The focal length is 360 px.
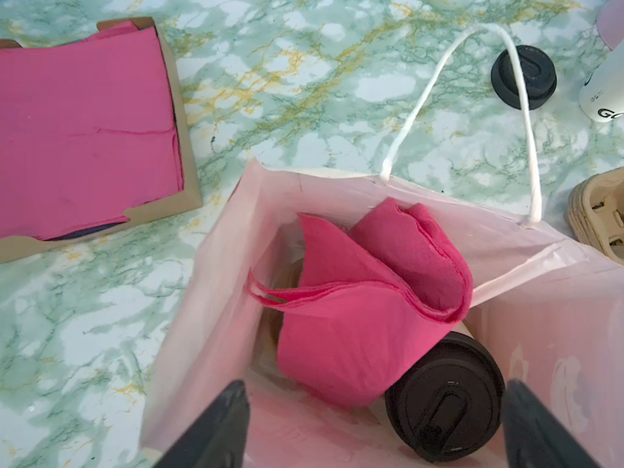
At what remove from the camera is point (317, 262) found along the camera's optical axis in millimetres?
219

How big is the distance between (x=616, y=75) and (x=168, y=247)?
22.15 inches

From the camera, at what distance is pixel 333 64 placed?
0.471 m

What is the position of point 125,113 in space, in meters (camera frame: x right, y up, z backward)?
(-0.198, 0.125, -0.420)

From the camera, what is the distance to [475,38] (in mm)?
473

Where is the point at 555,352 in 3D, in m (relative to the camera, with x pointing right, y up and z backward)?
(0.161, -0.073, -0.224)

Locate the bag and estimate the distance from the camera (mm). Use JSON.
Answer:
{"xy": [576, 333], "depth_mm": 204}

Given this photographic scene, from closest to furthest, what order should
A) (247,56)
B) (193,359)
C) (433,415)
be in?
(193,359) < (433,415) < (247,56)

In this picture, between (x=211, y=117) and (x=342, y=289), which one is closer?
(x=342, y=289)

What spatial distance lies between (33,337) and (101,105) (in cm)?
22.9

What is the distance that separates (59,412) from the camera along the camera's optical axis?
0.409 m

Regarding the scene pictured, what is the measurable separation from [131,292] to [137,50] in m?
0.251

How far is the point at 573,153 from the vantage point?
434 millimetres

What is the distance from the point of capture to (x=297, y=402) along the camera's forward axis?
31.8 cm

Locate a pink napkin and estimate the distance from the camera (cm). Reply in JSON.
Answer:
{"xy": [365, 299], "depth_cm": 20.1}

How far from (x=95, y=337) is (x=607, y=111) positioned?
656 millimetres

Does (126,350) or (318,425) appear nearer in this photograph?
(318,425)

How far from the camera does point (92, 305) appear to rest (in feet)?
1.398

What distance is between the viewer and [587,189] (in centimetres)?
35.6
